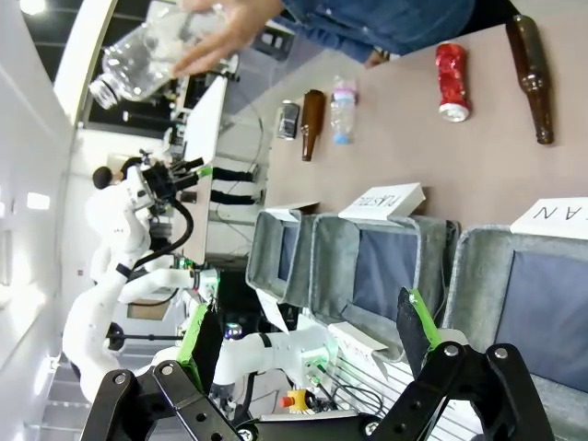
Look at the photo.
The surface at column 101, row 29 is at a depth of 13.9 ft.
The surface at column 388, row 171 is at a depth of 2.1 ft.
The surface at column 56, row 391 is at a depth of 9.6 ft.
The surface at column 45, row 403 is at a depth of 8.8 ft.
The surface at column 221, row 269 is at a depth of 6.6 ft.
